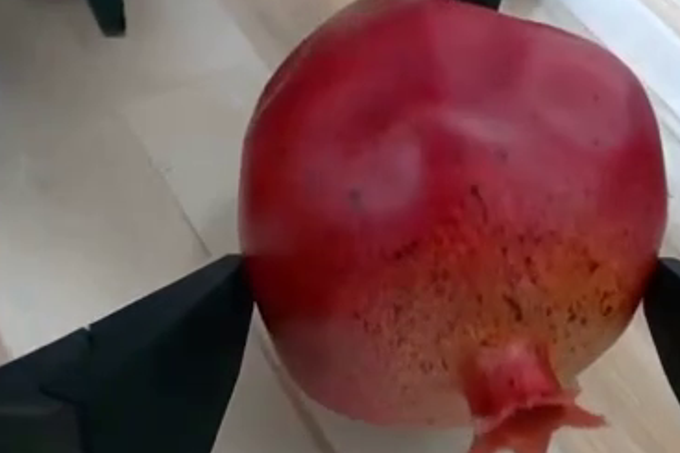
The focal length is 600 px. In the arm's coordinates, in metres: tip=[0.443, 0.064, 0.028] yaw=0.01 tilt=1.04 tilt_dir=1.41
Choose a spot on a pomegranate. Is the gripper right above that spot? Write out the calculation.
Pomegranate: pixel (448, 204)
Spot straight below the gripper: (453, 282)
Gap right in the image ~ -0.012 m
Gap up in the image ~ -0.006 m (as if seen from straight overhead; perspective puts the point's pixel above the landing spot)
Image right, in the arm's axes = (cos(yaw), sin(yaw)) = (cos(0.01), sin(0.01)) = (1.000, 0.010)
Image up, in the arm's axes = (-sin(yaw), cos(yaw)) = (-0.010, 1.000)
Move = gap right * image right + gap up * image up = -0.012 * (1.000, 0.010) + (-0.006) * (-0.010, 1.000) = (-0.012, -0.006) m
New position = tip + move = (0.443, 0.064) + (-0.012, -0.006) = (0.431, 0.058) m
Length of the move = sqrt((-0.012)**2 + (-0.006)**2) = 0.013 m
Lined up (within 0.02 m)? 0.013 < 0.02, so yes
